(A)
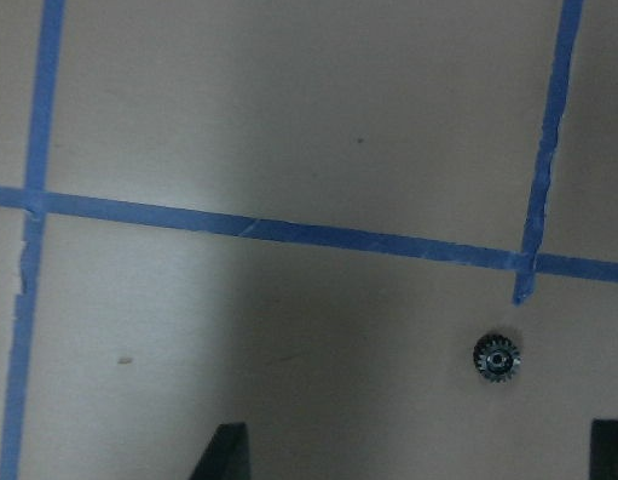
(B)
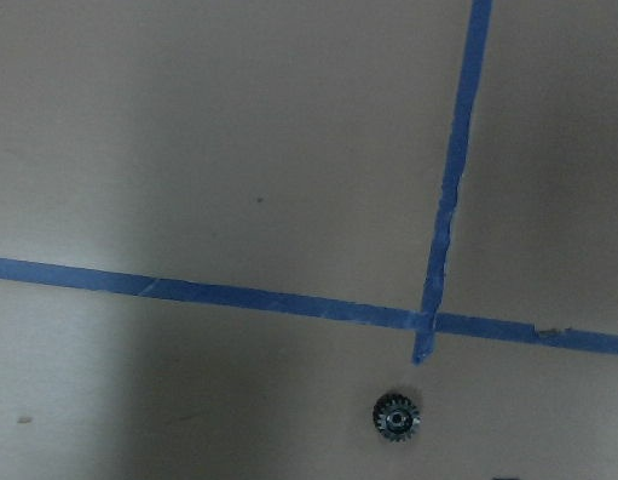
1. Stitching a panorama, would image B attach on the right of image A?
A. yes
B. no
A
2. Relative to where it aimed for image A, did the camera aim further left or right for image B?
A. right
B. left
A
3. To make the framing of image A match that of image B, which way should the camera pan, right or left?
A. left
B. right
B
